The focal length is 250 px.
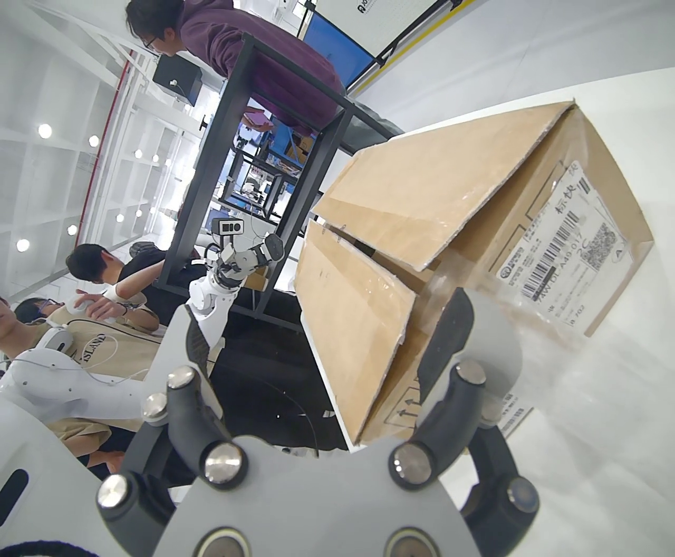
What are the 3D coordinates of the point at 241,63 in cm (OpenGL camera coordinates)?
(-22.9, 59.5, -65.0)

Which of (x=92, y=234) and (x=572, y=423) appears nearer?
(x=572, y=423)

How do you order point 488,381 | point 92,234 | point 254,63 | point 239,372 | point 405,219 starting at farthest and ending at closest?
1. point 92,234
2. point 239,372
3. point 254,63
4. point 405,219
5. point 488,381

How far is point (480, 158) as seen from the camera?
0.16 meters

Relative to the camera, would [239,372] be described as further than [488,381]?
Yes

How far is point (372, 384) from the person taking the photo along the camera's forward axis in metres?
0.17

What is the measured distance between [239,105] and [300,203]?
0.35 metres

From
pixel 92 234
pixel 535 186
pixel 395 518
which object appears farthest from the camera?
pixel 92 234

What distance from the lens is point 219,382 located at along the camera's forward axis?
2.919ft

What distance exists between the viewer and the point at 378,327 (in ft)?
0.60

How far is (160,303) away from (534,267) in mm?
1209

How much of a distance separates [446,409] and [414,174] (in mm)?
199

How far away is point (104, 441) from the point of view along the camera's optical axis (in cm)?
79.6

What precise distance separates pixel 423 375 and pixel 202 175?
0.84 metres

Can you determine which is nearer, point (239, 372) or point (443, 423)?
point (443, 423)

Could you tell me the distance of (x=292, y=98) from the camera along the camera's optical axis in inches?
33.21

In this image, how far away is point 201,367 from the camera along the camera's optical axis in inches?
3.61

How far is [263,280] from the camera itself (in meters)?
0.97

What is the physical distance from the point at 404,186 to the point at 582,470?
268 millimetres

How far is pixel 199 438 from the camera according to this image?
0.06 m

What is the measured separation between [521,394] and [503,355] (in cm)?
19.0

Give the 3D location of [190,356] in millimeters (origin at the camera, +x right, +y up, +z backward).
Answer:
(-48, -26, -90)

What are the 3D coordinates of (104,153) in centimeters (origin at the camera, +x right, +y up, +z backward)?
(-362.5, 213.4, -396.6)
